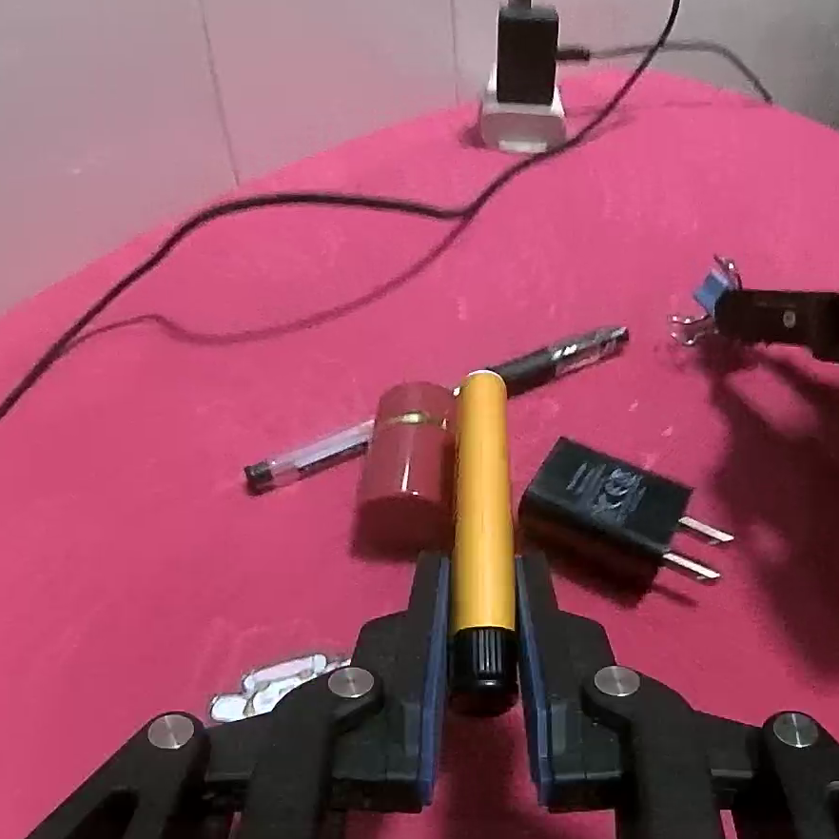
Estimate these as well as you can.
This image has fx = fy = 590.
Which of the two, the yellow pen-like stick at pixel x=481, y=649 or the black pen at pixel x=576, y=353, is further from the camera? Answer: The black pen.
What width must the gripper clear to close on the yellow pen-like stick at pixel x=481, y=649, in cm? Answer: Around 1.2 cm.
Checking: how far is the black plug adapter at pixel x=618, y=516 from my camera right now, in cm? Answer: Around 15.0 cm.
